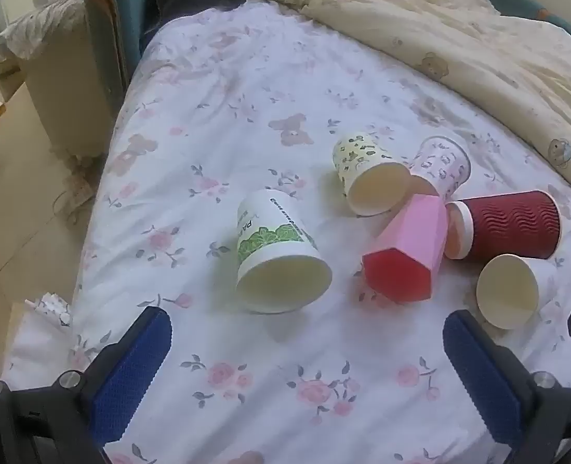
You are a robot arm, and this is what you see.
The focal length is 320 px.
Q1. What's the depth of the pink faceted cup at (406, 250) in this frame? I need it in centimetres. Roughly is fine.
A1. 24 cm

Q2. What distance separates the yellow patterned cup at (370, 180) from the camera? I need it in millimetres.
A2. 293 mm

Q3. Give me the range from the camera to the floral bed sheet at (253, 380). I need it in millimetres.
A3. 215 mm

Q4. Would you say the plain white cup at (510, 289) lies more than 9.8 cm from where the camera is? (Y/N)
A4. Y

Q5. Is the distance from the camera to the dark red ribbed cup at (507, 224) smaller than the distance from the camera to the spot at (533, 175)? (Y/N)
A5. Y

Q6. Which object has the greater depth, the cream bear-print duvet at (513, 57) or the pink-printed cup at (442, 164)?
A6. the cream bear-print duvet

